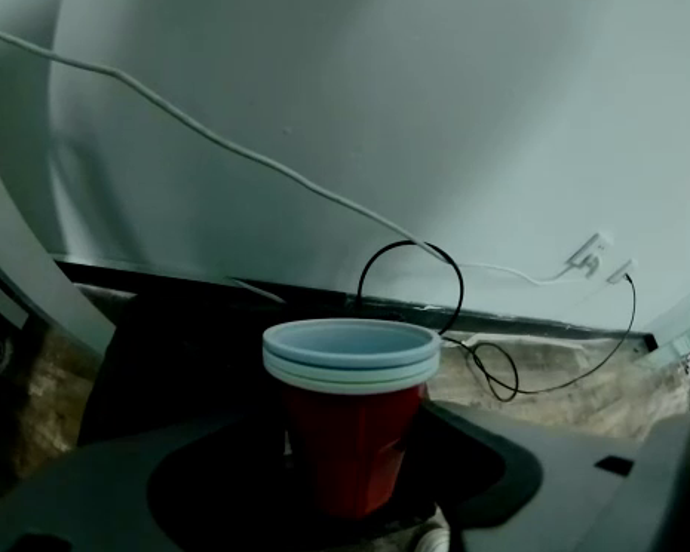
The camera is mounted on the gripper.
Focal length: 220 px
In this picture, how far from the camera is the white wall located at (398, 94)?
Approximately 19.2 centimeters.

What's the camera depth reading for the point at (273, 287)?
Approximately 42.6 centimeters.

Tell me how far it is between the white wall located at (398, 94) and the point at (273, 287).
Approximately 36.4 centimeters.

Could you check if the point at (284, 120) is closer to the camera than 10 centimeters? Answer yes or no.
No.

depth of the point at (518, 267)
Approximately 38.8 centimeters.

